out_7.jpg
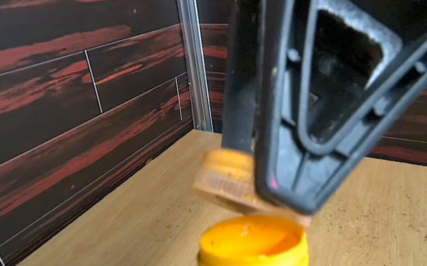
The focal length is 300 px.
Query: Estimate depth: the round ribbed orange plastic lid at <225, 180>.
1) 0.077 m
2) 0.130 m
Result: 1)
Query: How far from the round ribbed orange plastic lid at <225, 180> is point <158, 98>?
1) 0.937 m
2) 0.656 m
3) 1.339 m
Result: 2)
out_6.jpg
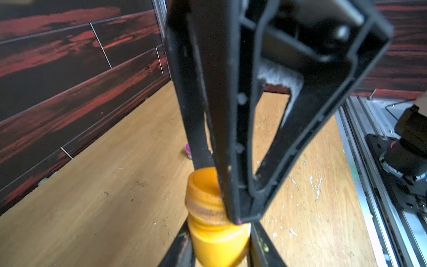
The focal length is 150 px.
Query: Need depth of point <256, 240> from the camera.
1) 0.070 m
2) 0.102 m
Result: 1)
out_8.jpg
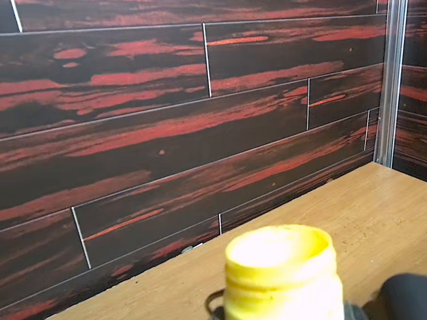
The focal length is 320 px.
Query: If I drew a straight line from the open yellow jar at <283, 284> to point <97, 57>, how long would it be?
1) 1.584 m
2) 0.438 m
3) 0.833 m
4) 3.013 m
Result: 2)
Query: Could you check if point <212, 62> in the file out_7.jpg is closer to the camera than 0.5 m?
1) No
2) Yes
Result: 1)
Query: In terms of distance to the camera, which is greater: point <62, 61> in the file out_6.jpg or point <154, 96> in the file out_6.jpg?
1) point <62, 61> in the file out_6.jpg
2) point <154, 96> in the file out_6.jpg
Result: 2)
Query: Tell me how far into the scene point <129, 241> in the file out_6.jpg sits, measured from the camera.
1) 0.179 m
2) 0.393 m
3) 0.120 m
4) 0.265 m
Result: 4)
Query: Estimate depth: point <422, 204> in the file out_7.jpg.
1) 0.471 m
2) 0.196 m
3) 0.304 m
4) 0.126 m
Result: 1)
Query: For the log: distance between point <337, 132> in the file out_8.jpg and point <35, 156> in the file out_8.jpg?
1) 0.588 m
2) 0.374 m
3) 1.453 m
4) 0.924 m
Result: 1)
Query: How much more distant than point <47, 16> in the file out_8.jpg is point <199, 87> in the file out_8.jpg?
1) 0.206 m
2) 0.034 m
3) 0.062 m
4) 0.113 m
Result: 4)
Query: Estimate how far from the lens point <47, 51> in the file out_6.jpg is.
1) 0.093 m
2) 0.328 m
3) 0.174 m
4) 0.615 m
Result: 2)
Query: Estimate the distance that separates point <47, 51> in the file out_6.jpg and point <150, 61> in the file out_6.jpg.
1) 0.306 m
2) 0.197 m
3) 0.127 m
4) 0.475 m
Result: 1)
